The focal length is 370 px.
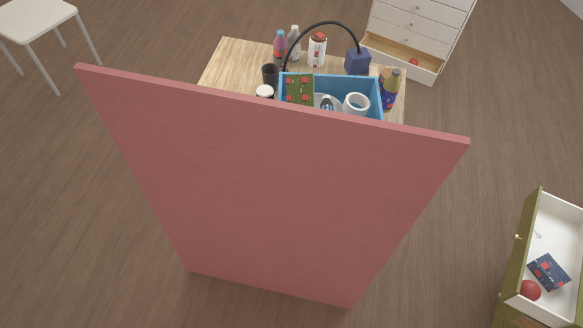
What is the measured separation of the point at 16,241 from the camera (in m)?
1.993

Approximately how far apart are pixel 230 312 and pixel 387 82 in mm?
1309

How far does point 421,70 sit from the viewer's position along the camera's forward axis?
9.002 feet

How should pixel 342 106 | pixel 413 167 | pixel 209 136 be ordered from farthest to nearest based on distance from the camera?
pixel 342 106 > pixel 209 136 > pixel 413 167

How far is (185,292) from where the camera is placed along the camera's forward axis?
6.172ft

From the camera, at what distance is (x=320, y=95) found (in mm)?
1468

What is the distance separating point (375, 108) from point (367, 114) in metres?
0.084

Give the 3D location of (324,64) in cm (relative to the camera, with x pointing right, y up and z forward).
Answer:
(14.5, 44.2, 164.1)

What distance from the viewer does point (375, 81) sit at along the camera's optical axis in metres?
1.418

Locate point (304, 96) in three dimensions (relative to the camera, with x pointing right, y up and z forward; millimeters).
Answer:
(44, 231, 1276)

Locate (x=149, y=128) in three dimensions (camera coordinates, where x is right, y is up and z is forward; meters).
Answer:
(-0.365, 0.091, 0.956)

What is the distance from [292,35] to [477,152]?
64.04 inches

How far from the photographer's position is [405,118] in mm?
2629

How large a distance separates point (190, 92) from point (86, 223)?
1.636 meters

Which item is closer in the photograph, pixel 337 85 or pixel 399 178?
pixel 399 178

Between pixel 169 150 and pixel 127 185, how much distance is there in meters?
1.368

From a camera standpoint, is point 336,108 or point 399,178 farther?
point 336,108

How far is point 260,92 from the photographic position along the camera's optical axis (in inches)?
53.34

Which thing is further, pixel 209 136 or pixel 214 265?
pixel 214 265

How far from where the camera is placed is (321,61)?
1598mm

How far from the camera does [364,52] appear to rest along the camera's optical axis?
155.4 centimetres

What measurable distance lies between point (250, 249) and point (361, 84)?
79.1 cm

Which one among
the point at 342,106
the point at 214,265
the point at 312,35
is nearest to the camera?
the point at 342,106
